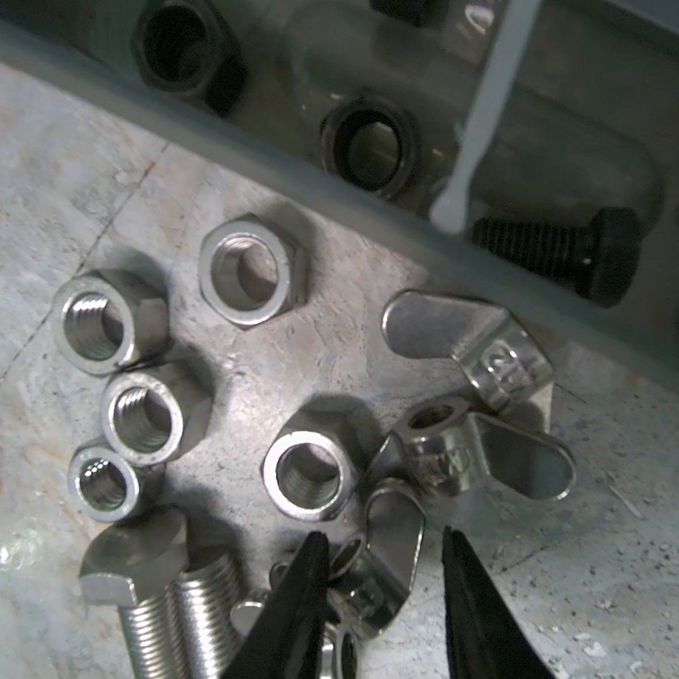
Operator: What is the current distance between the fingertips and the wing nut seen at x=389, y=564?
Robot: It's 0.4 cm.
